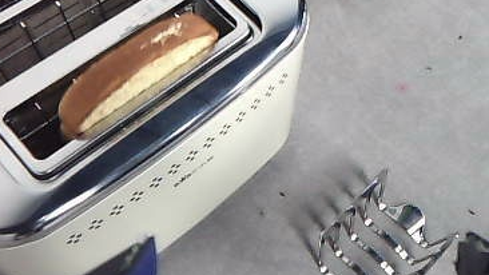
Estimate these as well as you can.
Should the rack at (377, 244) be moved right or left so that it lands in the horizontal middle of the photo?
left

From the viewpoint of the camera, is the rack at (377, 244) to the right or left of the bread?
right

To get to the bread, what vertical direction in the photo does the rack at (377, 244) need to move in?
up

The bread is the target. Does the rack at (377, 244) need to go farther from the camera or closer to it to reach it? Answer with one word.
closer

